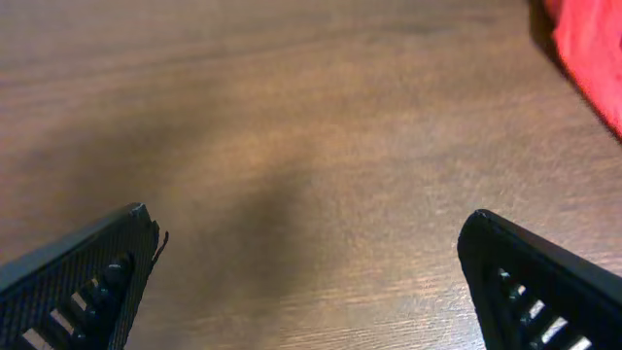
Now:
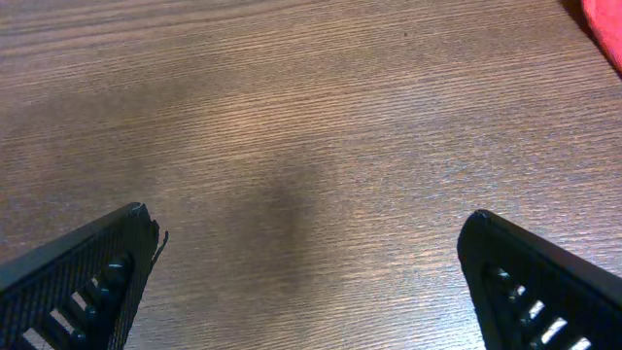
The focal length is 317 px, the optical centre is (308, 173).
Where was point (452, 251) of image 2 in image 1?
[447, 274]
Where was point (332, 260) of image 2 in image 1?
[337, 285]
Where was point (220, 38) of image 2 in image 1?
[233, 82]
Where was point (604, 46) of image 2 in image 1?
[579, 87]
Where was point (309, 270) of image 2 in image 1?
[314, 295]
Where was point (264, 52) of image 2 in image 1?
[274, 95]
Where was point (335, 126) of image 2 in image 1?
[337, 161]
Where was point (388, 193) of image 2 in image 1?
[387, 223]
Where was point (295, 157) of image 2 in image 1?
[302, 190]
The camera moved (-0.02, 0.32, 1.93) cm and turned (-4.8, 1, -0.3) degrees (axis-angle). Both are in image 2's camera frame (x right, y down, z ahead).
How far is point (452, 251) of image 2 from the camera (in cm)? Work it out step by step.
Match in image 1: (447, 274)
Lens distortion: small
Corrected for the turn = (447, 274) rotated by (4.8, -1, 0.3) degrees = (437, 246)
Parallax in x = 437 - 452 = -15 px
Pixels from centre = 437 - 308 = 129 px
Depth = (focal length × move right - pixels from centre × move ahead) / parallax = (317 × (-0.02) - 129 × 1.93) / (-15) = (-6.34 - 248.97) / (-15) = -255.31 / (-15) = 17.0 cm
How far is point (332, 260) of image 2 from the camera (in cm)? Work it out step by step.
Match in image 1: (337, 285)
Lens distortion: small
Corrected for the turn = (337, 285) rotated by (4.8, -1, 0.3) degrees = (330, 256)
Parallax in y = 256 - 260 = -4 px, too small to triangulate
Depth ≈ 17.3 cm
